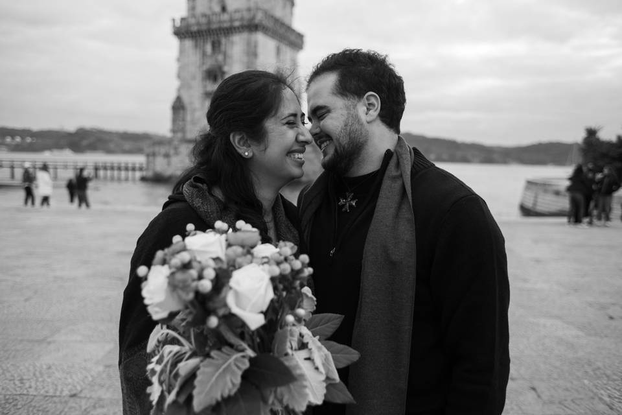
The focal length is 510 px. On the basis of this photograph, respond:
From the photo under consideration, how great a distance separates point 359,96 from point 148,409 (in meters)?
1.76

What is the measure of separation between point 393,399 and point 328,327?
556 millimetres

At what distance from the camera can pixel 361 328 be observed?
2.30 m

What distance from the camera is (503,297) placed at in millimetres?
2229

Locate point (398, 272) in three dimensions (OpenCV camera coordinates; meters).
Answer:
(0.39, 0.29, 2.28)

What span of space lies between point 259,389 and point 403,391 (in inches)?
37.3

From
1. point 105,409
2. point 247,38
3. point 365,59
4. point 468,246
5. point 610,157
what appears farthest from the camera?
point 247,38

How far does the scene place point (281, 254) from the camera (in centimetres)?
159

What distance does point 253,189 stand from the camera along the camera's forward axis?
267cm

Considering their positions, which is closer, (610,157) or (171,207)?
(171,207)

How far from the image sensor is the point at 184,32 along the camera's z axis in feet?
171

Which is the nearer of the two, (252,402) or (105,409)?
(252,402)

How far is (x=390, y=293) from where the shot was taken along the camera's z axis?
2285mm

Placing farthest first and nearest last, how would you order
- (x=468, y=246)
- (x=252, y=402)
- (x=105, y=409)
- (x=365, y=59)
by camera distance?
1. (x=105, y=409)
2. (x=365, y=59)
3. (x=468, y=246)
4. (x=252, y=402)

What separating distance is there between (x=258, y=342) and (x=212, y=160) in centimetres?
124

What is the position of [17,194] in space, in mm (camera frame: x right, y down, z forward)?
(-18727, -848, 32781)

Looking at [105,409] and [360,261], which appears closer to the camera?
[360,261]

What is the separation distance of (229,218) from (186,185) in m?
0.26

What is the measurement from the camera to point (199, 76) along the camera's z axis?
2041 inches

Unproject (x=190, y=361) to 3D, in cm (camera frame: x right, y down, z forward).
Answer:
(-36, 46, 152)

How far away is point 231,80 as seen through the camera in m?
2.61

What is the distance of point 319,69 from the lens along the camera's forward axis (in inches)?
108

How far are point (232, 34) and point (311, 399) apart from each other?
51882mm
